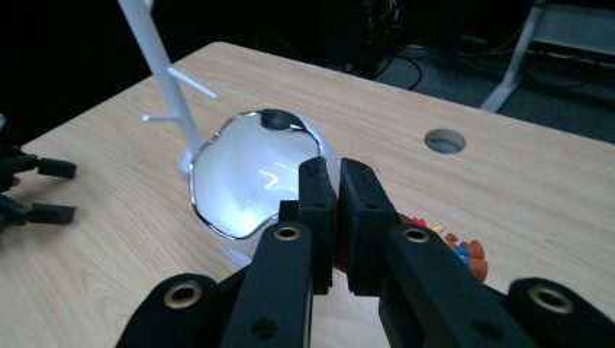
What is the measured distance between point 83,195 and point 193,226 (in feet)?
0.584

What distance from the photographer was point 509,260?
0.280 metres

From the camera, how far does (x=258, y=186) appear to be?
0.831 ft

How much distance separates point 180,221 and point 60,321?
137 mm

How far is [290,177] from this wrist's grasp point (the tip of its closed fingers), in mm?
136

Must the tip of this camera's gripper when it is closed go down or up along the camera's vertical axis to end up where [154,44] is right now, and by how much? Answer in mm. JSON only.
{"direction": "up", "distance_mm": 129}

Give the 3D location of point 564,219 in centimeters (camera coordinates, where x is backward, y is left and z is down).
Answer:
(-30.1, -24.8, 4.4)

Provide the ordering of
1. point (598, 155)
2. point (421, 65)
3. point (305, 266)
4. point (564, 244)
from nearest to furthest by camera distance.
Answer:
point (305, 266)
point (564, 244)
point (598, 155)
point (421, 65)

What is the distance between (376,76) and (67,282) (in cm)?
163.7

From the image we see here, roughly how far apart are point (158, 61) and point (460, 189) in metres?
0.337

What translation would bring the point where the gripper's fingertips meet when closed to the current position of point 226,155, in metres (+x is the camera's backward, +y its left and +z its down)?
(-0.168, 0.080, -0.022)

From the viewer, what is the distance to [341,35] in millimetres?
1530

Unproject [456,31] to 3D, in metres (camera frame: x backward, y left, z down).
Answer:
(-1.369, -0.652, -0.623)

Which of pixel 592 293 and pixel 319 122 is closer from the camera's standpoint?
pixel 592 293

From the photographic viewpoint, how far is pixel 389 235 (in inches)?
2.88

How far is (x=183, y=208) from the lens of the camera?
36.9cm

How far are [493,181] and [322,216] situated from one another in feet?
1.082

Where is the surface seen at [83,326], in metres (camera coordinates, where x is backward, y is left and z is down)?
(-0.284, 0.203, 0.140)

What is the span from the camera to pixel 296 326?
1.91 inches

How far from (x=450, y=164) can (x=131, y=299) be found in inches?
14.39

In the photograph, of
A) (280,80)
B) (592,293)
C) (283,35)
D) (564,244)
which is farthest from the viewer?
(283,35)

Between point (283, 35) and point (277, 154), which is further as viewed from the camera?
point (283, 35)

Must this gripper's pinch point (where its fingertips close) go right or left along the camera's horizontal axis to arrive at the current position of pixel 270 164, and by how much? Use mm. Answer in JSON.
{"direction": "left", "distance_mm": 38}

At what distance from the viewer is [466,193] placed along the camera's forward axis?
33.5 cm

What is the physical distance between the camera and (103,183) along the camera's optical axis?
0.418 metres

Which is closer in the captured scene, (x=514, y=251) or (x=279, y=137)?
(x=279, y=137)

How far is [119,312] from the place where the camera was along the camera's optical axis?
290 mm
